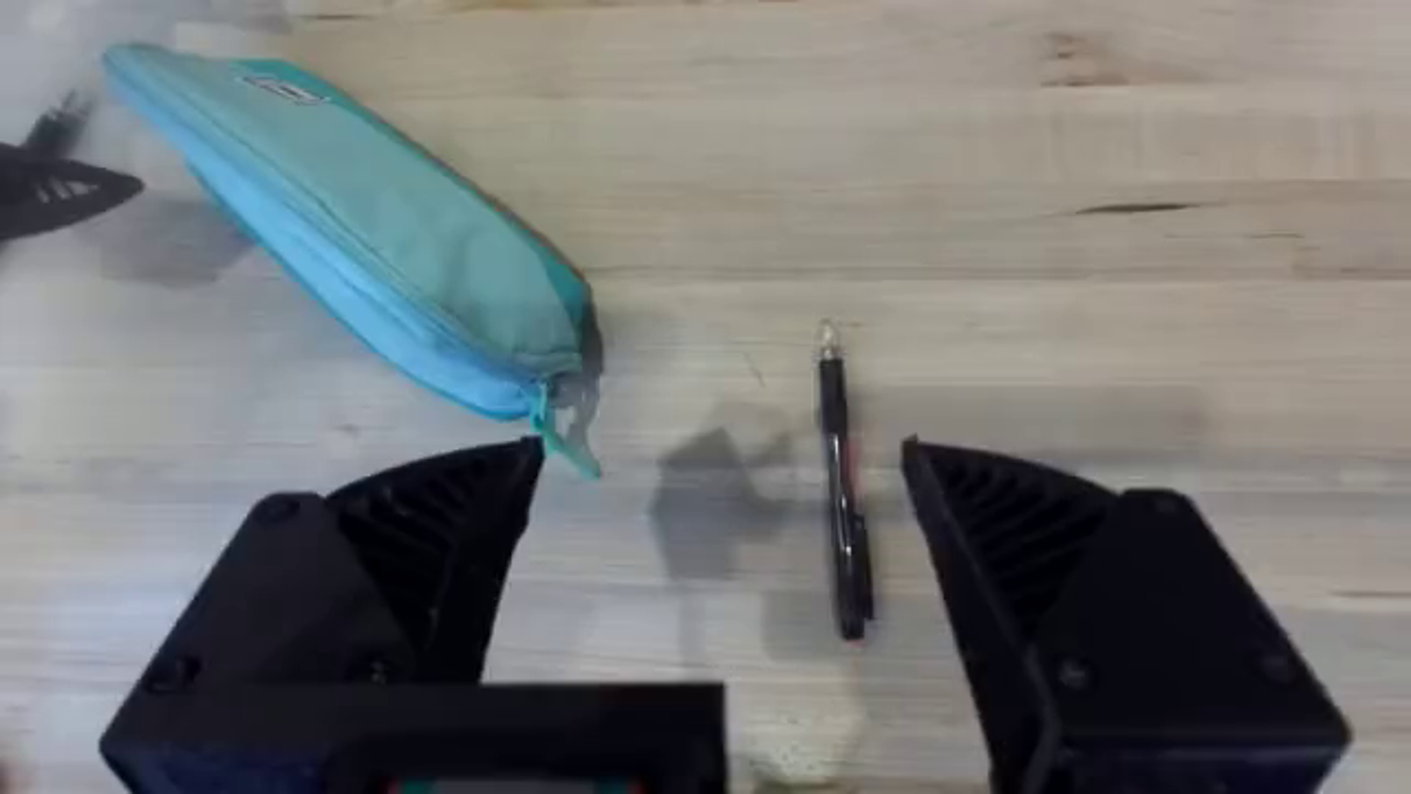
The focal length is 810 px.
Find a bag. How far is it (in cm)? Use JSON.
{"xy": [437, 279], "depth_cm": 31.5}
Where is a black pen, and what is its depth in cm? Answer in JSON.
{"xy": [845, 519], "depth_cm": 36.9}
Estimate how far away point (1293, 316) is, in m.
0.363
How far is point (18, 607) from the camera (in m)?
0.411
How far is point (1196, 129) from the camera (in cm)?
37.2
